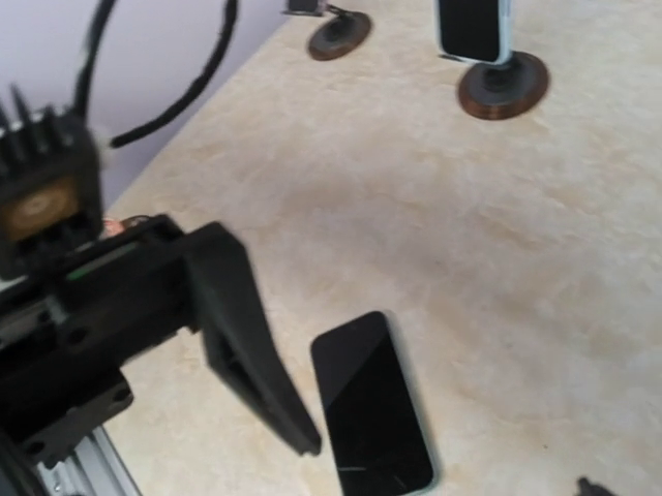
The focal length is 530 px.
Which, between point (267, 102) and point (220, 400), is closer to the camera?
point (220, 400)

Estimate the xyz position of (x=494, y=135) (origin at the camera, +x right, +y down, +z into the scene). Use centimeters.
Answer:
(15.7, -10.4, 47.1)

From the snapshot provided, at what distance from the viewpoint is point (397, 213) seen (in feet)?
1.56

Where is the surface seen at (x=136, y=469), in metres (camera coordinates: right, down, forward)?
(-0.178, 0.207, 0.456)

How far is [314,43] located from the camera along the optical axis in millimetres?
678

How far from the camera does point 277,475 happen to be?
1.289ft

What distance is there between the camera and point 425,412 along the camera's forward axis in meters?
0.37

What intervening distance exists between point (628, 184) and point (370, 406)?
267 millimetres

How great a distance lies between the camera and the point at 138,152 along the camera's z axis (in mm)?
729

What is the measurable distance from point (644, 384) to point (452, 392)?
133 mm

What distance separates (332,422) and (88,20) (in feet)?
1.88

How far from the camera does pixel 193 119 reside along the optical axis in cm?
73.0

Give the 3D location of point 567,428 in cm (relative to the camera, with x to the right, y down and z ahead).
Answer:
(15.8, 11.8, 31.8)

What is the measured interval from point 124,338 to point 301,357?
0.26 meters

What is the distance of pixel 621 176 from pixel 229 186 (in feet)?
1.36

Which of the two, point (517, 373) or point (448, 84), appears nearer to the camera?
point (517, 373)

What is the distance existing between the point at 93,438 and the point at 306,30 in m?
0.59

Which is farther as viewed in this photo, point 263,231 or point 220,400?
point 263,231

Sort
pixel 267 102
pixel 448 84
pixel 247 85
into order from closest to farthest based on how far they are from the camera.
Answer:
pixel 448 84, pixel 267 102, pixel 247 85

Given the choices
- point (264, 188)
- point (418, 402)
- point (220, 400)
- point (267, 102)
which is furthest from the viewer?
point (267, 102)

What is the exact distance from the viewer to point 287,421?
17.1 cm

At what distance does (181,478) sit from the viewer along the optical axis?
42.9cm

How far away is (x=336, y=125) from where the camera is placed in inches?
22.77
